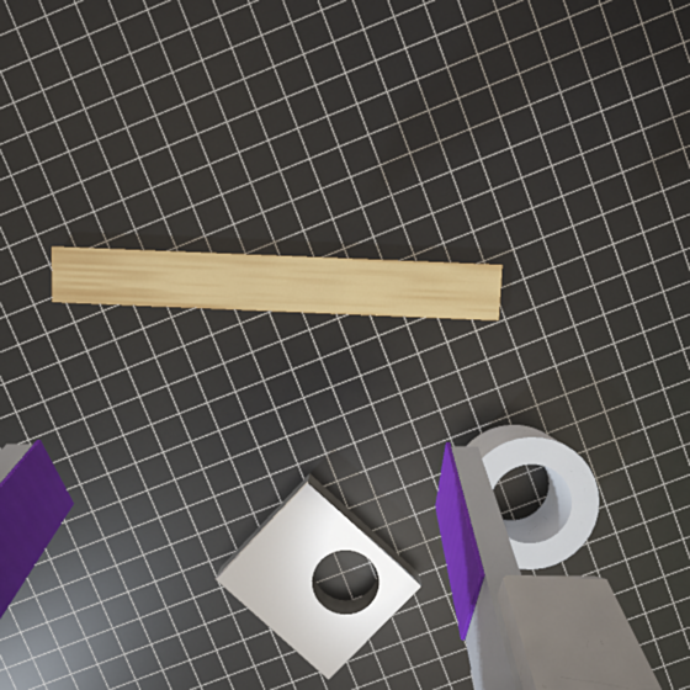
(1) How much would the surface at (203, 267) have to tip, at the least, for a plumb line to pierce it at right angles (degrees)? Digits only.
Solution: 0
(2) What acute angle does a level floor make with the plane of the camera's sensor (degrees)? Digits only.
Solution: 4
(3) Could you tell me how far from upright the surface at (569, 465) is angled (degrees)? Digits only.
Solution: 90
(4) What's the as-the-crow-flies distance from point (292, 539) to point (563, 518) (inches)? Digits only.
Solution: 4.3
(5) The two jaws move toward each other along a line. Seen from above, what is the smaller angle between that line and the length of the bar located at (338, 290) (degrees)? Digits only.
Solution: 2
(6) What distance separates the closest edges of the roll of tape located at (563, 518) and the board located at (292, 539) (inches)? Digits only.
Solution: 1.2
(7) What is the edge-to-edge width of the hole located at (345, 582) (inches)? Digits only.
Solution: 1.1
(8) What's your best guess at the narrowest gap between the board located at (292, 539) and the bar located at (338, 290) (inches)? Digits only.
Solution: 2.7
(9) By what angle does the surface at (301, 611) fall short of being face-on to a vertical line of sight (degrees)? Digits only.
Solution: 0
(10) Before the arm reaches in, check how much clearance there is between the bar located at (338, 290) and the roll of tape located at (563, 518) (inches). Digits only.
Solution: 1.8
